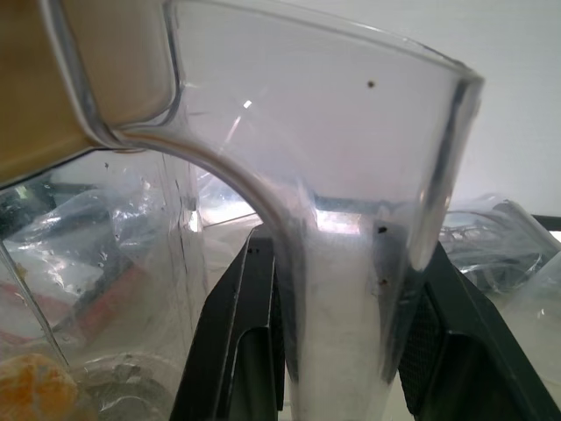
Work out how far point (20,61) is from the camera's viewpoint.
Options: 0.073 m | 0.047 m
0.073 m
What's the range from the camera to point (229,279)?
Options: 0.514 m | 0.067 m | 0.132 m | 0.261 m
0.067 m
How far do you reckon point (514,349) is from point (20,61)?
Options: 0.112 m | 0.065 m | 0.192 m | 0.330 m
0.112 m
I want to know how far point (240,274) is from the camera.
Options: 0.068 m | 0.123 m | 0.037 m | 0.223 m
0.068 m
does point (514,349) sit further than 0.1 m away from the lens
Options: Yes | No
No
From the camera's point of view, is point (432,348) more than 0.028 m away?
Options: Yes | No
Yes
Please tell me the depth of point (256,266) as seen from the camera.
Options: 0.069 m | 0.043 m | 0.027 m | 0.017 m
0.069 m
